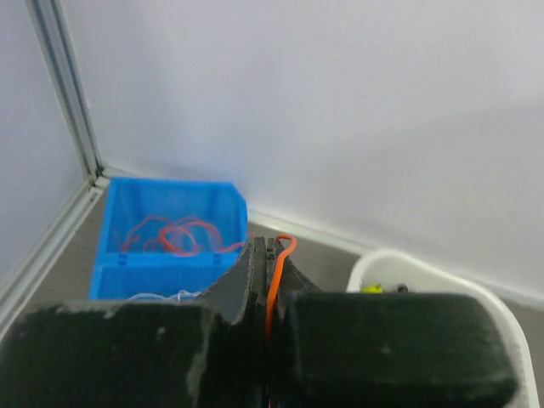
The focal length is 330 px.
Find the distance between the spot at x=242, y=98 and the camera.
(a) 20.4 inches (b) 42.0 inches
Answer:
(a) 20.4 inches
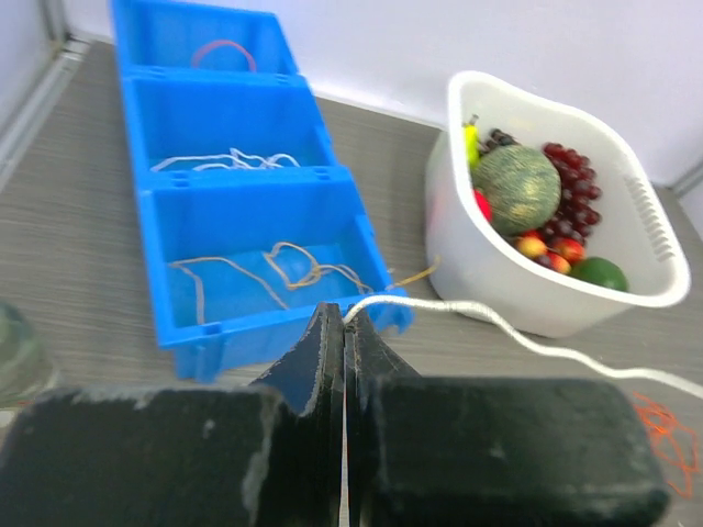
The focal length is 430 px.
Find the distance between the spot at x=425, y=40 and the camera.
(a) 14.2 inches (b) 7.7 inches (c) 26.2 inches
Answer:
(c) 26.2 inches
